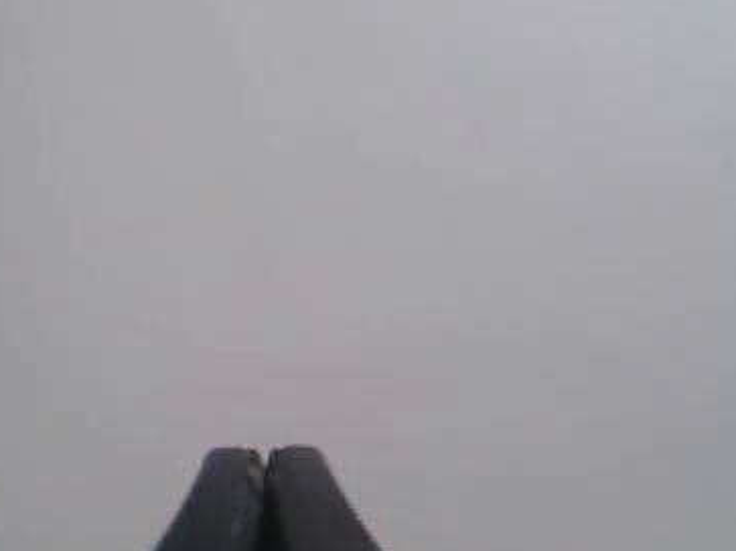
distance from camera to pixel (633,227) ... 61.5cm
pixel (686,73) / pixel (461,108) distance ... 13.1cm
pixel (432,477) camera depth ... 61.9cm
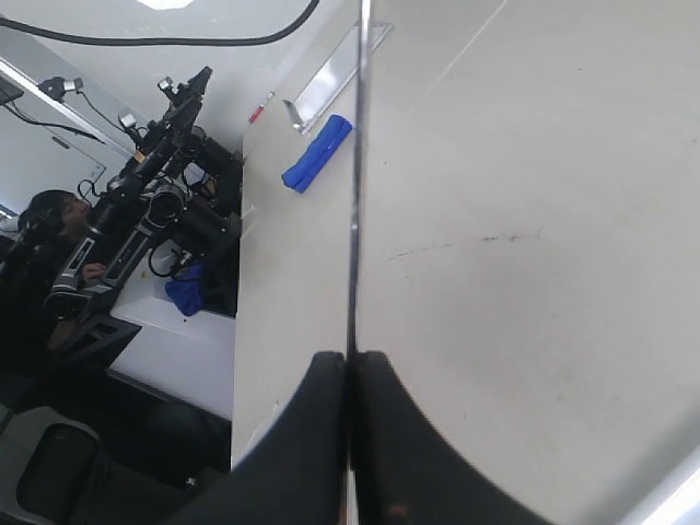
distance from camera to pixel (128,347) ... 129.0cm
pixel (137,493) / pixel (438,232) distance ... 34.2cm
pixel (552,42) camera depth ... 54.1cm
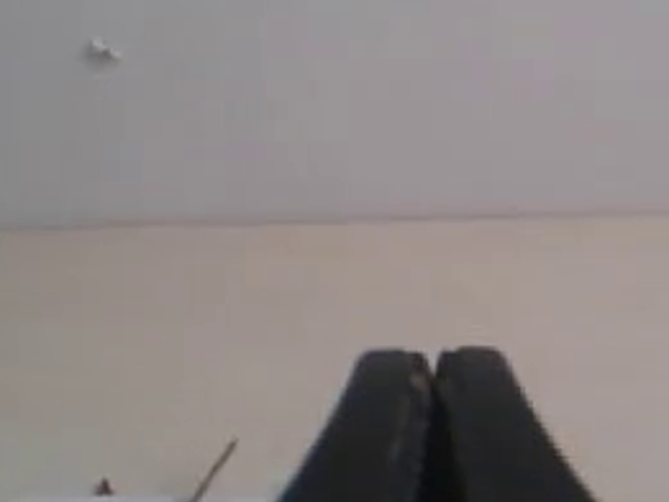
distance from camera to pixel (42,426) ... 62.0cm
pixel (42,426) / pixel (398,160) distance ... 25.1cm
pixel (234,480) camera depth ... 55.4cm
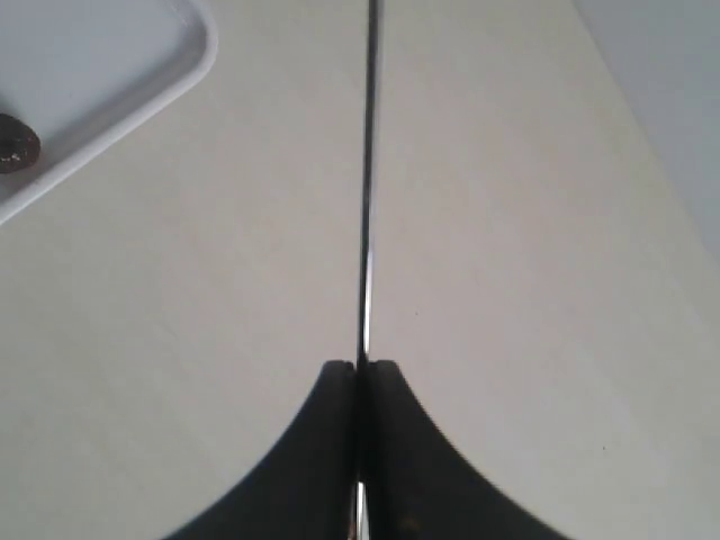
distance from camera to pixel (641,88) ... 44.1cm
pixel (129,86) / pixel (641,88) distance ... 37.6cm
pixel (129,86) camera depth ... 28.6cm
